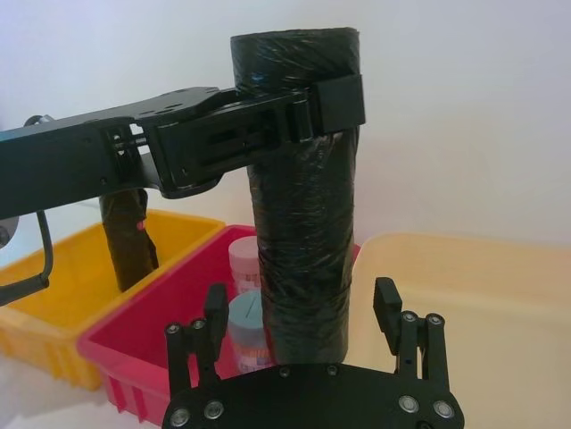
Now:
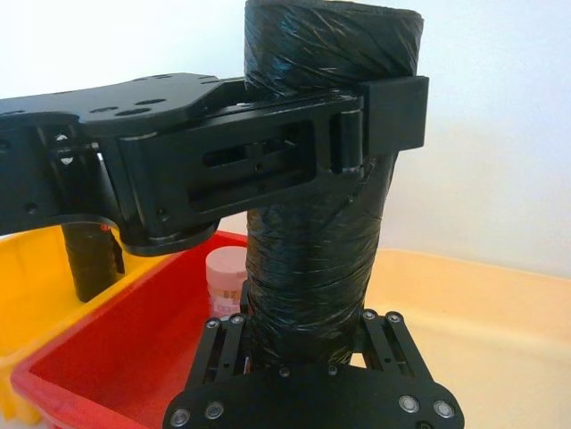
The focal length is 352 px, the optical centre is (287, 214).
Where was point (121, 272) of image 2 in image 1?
[156, 266]
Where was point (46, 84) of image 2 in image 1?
[81, 106]
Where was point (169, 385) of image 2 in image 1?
hidden
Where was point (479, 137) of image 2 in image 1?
[472, 123]
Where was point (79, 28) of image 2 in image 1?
[107, 54]
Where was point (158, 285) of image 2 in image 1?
[188, 273]
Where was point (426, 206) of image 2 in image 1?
[429, 191]
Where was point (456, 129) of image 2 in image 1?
[450, 117]
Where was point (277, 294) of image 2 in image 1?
[272, 246]
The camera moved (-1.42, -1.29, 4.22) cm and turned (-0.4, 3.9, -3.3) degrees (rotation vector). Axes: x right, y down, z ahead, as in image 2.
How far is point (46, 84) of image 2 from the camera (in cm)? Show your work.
Same point in image 1: (81, 106)
Lens distortion: small
Without the rotation = (81, 106) rotated by (0.4, -3.9, 3.3) degrees = (54, 86)
Disparity in x = 54 - 46 = 8 px, too small to triangulate
Estimated depth ≈ 55.7 cm
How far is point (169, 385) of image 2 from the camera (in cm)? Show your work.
Same point in image 1: hidden, so can't triangulate
Estimated depth ≈ 30.0 cm
